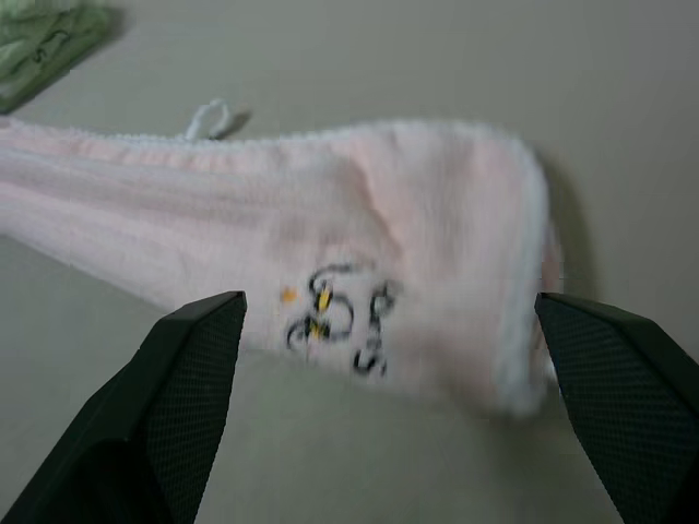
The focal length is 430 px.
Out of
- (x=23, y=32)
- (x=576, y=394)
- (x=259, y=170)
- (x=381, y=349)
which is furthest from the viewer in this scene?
(x=23, y=32)

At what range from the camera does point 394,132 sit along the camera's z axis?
202mm

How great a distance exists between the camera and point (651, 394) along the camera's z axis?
0.065 meters

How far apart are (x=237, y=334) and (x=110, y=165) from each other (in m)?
0.220

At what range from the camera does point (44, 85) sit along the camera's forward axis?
1.414 ft

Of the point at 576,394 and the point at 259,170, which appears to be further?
the point at 259,170

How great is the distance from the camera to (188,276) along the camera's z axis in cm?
19.9

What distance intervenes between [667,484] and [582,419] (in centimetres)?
2.3

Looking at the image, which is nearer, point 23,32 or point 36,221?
point 36,221

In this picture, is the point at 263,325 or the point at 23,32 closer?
the point at 263,325

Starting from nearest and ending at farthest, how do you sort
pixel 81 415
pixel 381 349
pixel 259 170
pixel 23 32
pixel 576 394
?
pixel 81 415
pixel 576 394
pixel 381 349
pixel 259 170
pixel 23 32

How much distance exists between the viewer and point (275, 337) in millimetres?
172

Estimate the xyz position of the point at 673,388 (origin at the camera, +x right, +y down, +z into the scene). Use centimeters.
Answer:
(4.7, 1.8, 6.2)

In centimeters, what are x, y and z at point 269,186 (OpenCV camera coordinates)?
(-3.5, -3.5, 19.9)

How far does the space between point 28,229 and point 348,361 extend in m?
0.240

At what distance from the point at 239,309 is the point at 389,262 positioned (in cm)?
7.6

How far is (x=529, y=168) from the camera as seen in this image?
0.164 metres

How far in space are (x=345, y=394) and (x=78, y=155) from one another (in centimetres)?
25.7

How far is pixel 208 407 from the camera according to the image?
7.7 cm

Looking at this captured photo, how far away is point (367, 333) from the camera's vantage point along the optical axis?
0.506ft

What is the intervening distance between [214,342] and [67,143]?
31.2 centimetres

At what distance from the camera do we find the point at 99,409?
0.060m

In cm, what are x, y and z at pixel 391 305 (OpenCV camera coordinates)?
(1.6, 1.6, 15.4)
